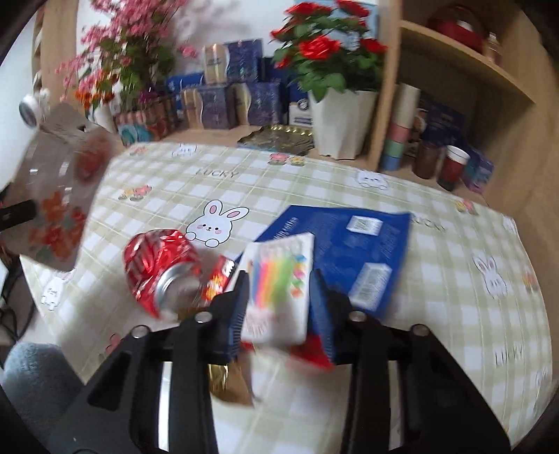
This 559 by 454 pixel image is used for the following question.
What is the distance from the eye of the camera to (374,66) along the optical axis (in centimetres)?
33.2

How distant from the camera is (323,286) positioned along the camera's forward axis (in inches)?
4.06

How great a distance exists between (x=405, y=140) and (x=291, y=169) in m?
0.30

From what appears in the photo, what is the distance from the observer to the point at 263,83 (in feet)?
1.95

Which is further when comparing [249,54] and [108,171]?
[249,54]

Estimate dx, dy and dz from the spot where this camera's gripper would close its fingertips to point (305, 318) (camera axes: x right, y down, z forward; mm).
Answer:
(15, 26, 3)

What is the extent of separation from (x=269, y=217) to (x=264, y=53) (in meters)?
0.64

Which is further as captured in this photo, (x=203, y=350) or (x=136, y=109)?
(x=136, y=109)

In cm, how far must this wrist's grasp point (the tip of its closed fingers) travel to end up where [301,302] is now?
2.6

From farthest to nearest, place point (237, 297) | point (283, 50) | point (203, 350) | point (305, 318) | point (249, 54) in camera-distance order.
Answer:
point (249, 54) > point (283, 50) > point (305, 318) > point (237, 297) > point (203, 350)

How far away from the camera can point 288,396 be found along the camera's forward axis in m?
0.14

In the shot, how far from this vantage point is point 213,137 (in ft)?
2.13

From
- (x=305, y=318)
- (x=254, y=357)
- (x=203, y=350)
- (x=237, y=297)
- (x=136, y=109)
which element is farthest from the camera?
(x=136, y=109)

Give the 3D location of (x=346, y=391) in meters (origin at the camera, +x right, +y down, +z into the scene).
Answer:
(0.060, 0.154, 0.145)

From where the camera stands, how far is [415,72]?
19.06 inches

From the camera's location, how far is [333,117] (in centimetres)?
43.8

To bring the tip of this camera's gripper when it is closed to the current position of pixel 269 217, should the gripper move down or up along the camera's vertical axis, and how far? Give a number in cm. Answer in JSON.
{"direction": "up", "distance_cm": 4.6}

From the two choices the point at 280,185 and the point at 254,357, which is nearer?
the point at 254,357

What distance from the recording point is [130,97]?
0.74 meters

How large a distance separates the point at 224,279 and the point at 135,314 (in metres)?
0.13

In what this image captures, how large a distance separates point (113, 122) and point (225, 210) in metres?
1.13

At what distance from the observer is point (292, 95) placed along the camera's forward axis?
64.8 cm

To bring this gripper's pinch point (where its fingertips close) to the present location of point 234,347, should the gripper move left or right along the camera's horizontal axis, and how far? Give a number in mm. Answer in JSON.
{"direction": "left", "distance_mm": 18}

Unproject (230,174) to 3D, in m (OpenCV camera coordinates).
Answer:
(-0.098, -0.098, 0.409)

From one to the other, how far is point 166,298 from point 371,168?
48.6cm

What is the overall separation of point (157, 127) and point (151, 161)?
0.955ft

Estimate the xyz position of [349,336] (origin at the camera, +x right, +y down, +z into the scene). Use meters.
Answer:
(0.026, 0.043, 0.070)
